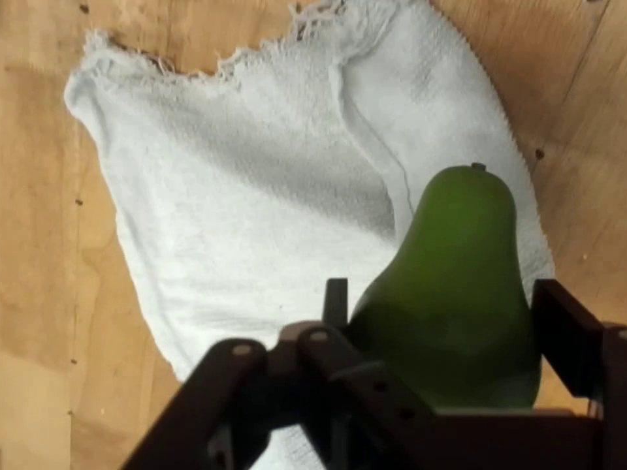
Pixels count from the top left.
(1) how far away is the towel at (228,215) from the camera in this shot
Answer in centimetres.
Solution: 34.7 centimetres.
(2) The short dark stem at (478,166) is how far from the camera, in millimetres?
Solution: 159 millimetres.
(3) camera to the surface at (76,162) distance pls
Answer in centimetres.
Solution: 36.5 centimetres.
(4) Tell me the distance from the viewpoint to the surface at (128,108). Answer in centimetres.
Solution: 31.6 centimetres.
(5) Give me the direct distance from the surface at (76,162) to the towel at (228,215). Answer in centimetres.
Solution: 11.9 centimetres.
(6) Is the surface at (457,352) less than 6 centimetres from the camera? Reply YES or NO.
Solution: NO.
